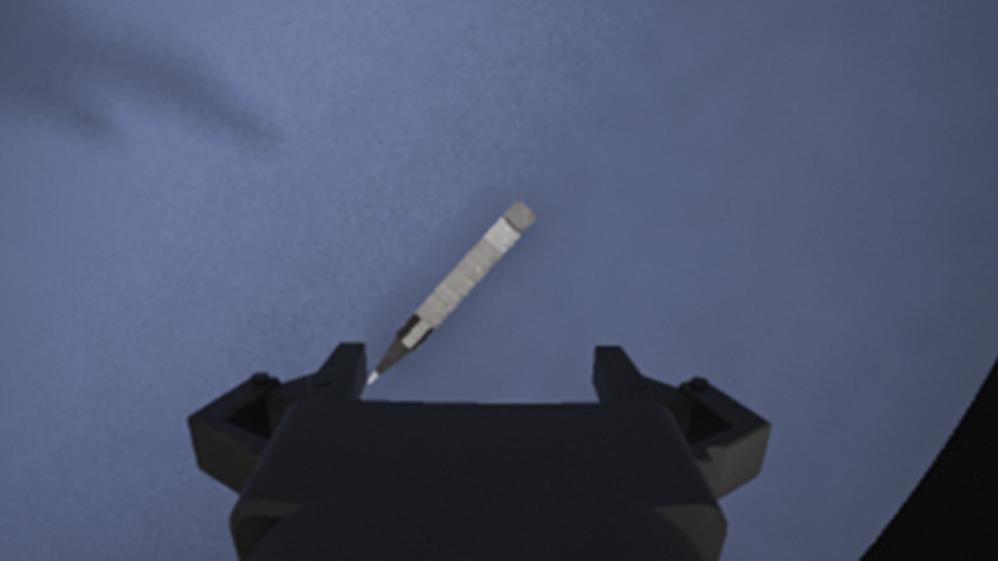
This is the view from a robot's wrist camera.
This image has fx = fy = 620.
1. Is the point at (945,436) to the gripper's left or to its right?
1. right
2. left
1. right
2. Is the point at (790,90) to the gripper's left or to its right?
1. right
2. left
1. right
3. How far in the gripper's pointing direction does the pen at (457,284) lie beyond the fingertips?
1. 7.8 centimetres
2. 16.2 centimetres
1. 7.8 centimetres
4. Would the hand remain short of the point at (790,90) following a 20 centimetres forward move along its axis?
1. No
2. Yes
1. No
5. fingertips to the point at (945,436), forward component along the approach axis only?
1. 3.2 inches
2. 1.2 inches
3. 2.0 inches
3. 2.0 inches
